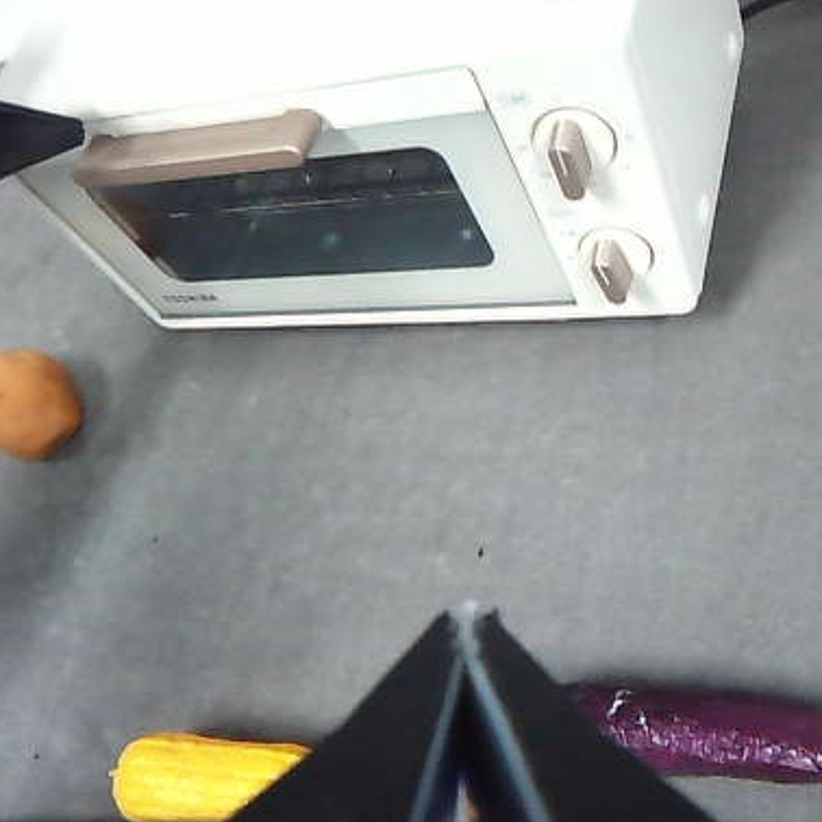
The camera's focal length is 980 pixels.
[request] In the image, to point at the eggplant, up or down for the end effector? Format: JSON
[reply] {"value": "down"}
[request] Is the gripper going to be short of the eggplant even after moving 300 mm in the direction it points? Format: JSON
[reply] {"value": false}
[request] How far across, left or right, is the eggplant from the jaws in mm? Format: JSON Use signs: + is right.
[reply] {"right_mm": 85}
